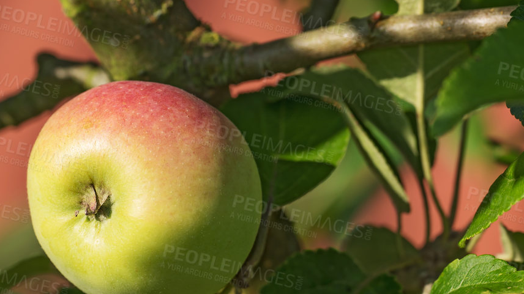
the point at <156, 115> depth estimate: 318 millimeters
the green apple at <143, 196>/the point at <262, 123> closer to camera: the green apple at <143, 196>
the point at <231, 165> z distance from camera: 319 millimeters
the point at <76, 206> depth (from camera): 321 millimeters
